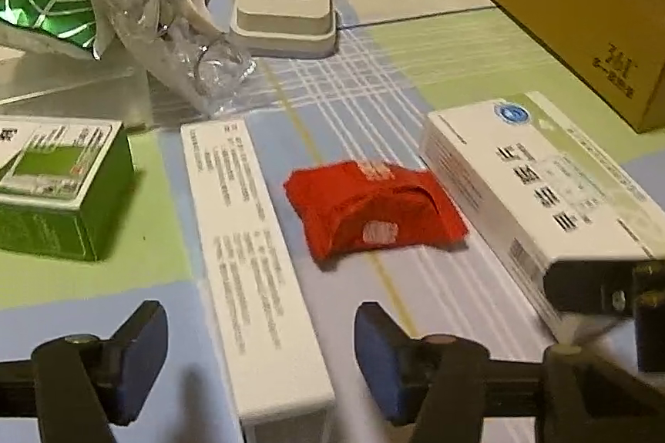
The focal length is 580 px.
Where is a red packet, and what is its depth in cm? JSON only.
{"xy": [371, 209], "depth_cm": 21.6}
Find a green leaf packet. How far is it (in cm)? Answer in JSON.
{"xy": [36, 16], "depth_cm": 26.6}
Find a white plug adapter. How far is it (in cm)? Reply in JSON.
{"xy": [287, 16], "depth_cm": 32.3}
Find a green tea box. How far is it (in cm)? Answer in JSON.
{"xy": [5, 186], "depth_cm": 21.3}
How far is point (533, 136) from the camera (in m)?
0.240
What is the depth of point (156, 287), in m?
0.215
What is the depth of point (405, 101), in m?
0.303
